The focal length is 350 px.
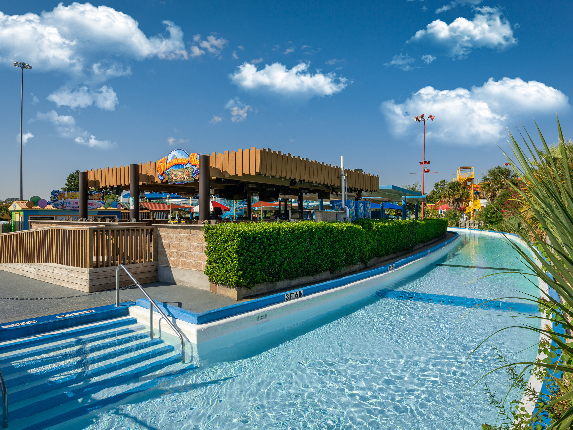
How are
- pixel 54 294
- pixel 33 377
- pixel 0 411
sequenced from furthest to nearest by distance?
pixel 54 294, pixel 33 377, pixel 0 411

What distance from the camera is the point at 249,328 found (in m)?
6.71

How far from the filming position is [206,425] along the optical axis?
13.3ft

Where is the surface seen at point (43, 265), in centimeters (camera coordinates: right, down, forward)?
(-635, 133, 914)

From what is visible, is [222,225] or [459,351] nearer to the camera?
[459,351]

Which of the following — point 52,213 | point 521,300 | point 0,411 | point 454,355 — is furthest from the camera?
point 52,213

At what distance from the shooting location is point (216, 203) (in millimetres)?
25024

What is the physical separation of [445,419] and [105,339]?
206 inches

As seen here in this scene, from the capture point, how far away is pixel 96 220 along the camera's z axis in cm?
1210

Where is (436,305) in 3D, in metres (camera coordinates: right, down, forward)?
(3.84, 2.32, 8.82)

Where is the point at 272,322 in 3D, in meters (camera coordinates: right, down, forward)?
(-0.29, 2.22, 7.17)

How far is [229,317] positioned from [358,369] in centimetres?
248

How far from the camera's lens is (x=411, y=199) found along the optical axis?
26.8 metres

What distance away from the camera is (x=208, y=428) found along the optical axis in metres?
3.99

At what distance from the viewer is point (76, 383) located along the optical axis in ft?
15.1

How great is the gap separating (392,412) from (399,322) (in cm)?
342

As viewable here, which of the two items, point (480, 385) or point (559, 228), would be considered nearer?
point (559, 228)

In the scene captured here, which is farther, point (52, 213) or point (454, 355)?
point (52, 213)

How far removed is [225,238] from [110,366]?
338 cm

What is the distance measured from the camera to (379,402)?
15.1 ft

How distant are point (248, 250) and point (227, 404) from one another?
365cm

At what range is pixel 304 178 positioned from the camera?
38.3 feet

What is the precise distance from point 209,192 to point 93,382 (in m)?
5.71
